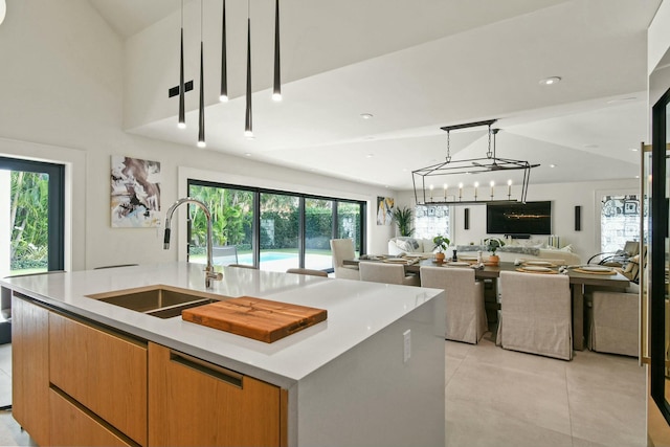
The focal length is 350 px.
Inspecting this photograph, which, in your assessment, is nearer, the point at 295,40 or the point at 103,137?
the point at 295,40

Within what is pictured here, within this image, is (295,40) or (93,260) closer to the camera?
(295,40)

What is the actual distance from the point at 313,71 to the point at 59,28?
305 cm

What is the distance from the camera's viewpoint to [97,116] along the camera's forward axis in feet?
12.7

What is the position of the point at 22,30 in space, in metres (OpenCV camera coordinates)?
(-2.99, -1.85, 3.35)

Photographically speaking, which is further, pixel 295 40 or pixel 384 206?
pixel 384 206

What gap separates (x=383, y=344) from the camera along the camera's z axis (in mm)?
1207

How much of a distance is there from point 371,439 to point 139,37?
4558mm

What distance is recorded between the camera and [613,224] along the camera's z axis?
27.1ft

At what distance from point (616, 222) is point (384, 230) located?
18.3ft

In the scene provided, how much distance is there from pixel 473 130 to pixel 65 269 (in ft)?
17.0

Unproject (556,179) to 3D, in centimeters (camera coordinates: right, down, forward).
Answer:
(548, -109, 867)

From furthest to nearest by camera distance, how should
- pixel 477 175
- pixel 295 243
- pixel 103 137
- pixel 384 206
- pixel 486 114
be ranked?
pixel 384 206 > pixel 477 175 > pixel 295 243 > pixel 103 137 > pixel 486 114

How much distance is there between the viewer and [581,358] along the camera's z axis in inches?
125

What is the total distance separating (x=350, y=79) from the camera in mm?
2564

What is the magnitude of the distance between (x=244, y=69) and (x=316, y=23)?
78cm

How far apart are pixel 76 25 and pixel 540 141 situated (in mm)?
7206

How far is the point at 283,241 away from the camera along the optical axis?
22.4 ft

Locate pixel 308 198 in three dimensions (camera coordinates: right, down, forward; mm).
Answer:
(-572, -539, 7504)

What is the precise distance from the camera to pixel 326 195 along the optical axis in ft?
25.6

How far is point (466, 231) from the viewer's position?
400 inches

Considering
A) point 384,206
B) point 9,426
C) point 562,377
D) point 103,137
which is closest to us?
point 9,426

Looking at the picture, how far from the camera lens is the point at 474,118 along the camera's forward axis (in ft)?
11.2
